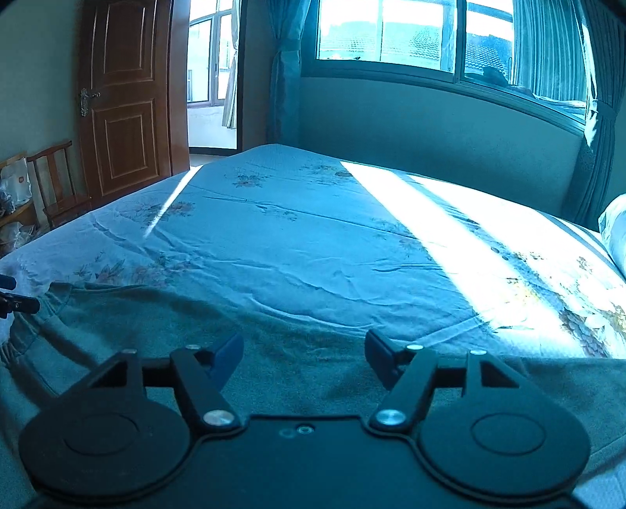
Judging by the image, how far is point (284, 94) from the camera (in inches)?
53.11

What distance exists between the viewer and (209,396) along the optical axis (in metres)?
0.067

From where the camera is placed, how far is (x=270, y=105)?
1.413 m

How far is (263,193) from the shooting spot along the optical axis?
680mm

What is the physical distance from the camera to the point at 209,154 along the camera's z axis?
11.181 feet

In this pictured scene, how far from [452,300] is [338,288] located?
0.161 metres

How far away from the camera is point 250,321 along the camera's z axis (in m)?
0.314

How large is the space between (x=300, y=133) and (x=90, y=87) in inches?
56.68

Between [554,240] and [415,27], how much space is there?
1.432 m

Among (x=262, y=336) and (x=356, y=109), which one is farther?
(x=356, y=109)

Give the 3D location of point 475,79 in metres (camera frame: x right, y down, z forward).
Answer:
(0.921, -1.025, 1.153)

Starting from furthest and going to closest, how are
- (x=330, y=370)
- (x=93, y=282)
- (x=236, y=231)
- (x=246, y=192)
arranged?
(x=246, y=192) > (x=236, y=231) > (x=93, y=282) > (x=330, y=370)

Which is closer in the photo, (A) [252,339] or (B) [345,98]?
(A) [252,339]

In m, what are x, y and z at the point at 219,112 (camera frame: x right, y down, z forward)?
(-1.130, -2.012, 3.293)

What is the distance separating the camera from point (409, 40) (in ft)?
4.016

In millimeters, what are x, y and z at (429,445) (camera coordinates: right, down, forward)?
(25, 36, 47)

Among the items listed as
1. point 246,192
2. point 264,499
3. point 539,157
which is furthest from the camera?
point 539,157

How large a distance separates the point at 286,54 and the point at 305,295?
57.12 inches

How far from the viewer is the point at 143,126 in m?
1.732

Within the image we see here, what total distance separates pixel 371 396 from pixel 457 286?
9.63 inches

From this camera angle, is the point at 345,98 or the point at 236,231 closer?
the point at 236,231

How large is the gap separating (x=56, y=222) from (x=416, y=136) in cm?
209.2

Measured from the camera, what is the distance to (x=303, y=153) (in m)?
1.075
